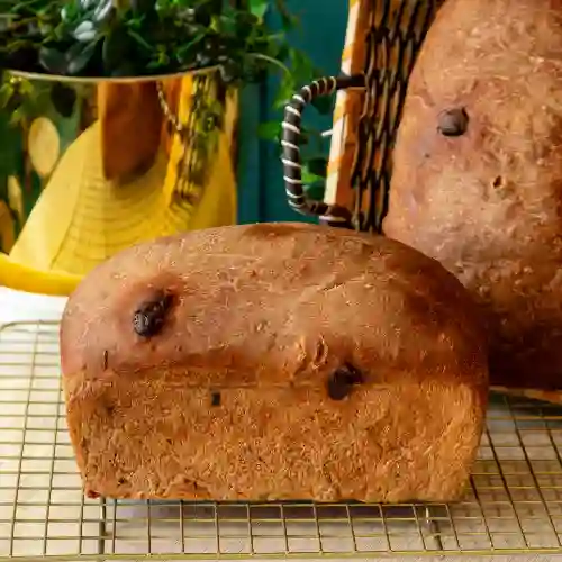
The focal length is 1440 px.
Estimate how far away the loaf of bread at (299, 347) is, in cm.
62.1
